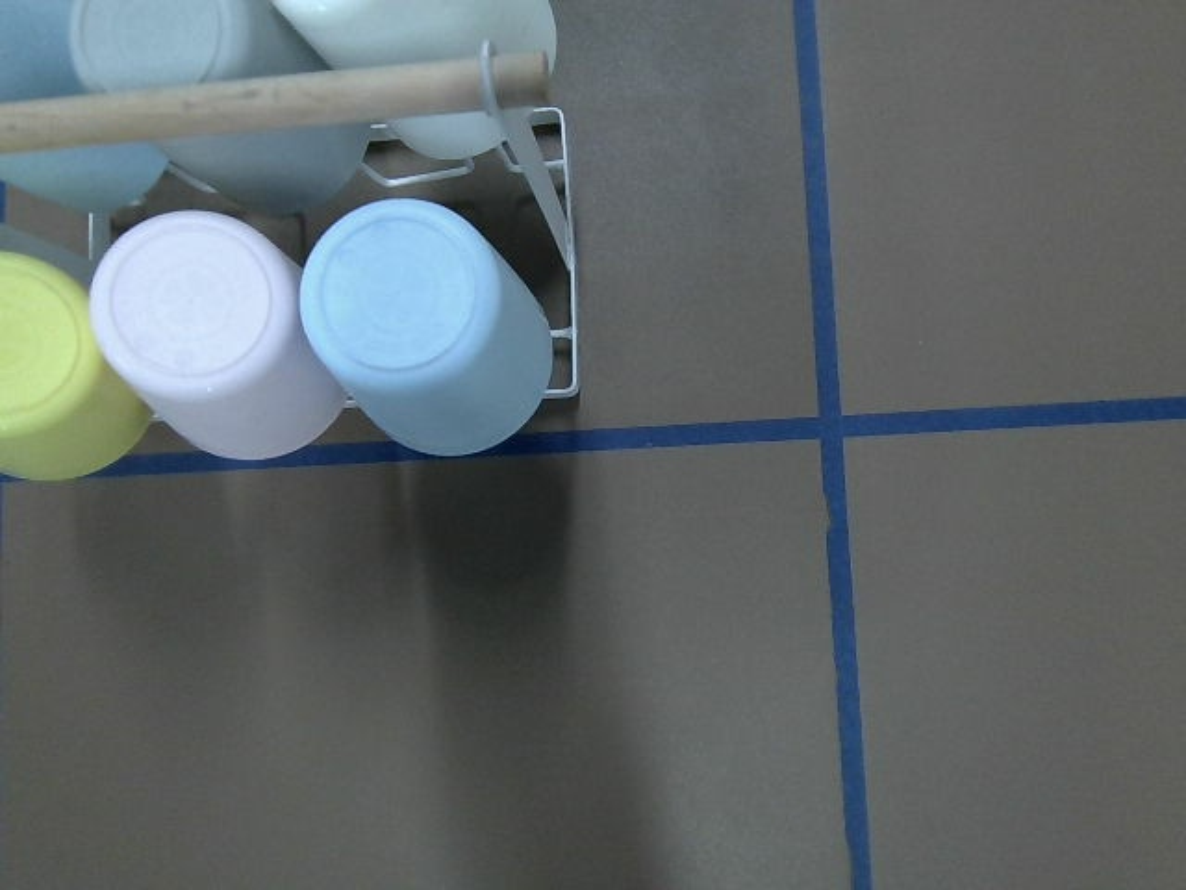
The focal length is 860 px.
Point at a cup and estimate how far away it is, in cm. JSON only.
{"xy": [195, 314], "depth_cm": 24.5}
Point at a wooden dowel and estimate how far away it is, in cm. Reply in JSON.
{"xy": [434, 88], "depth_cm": 22.5}
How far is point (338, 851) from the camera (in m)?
0.389
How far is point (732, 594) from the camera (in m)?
0.383
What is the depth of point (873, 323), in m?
0.386
